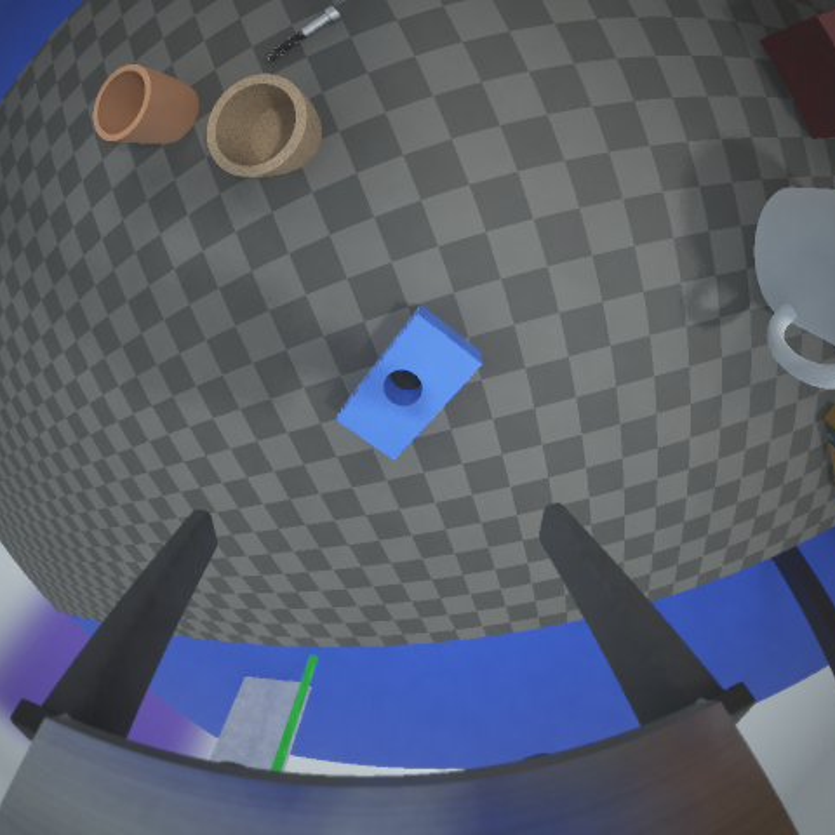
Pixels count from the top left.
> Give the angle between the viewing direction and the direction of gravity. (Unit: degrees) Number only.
28
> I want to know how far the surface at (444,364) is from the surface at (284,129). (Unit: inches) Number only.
5
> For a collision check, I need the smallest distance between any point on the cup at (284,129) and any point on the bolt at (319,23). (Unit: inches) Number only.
1
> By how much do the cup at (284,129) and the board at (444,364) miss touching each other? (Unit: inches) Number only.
3
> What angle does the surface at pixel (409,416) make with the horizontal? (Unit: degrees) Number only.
0
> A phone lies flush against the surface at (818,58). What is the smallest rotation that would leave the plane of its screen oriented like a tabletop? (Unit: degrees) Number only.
90
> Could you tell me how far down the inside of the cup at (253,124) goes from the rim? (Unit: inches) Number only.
1
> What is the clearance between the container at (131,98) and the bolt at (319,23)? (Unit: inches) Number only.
2
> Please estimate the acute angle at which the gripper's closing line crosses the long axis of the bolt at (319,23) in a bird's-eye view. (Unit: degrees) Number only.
32
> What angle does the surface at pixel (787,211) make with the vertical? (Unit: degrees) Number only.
0
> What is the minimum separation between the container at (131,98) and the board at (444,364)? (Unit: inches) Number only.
6
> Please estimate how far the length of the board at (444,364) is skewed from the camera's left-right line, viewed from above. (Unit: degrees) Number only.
52
